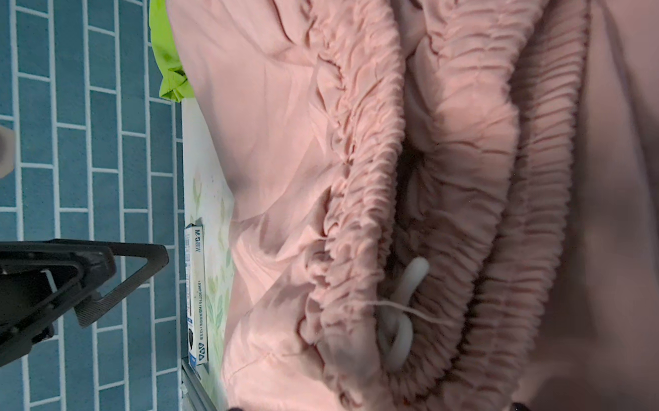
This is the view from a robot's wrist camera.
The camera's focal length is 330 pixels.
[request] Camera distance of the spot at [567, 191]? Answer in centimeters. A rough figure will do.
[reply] 8
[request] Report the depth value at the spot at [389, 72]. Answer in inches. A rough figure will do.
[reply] 4
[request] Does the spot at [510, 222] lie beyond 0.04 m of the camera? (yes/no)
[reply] Yes.
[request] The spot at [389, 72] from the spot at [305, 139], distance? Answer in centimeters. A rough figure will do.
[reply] 8
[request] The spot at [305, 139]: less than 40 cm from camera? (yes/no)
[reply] Yes.
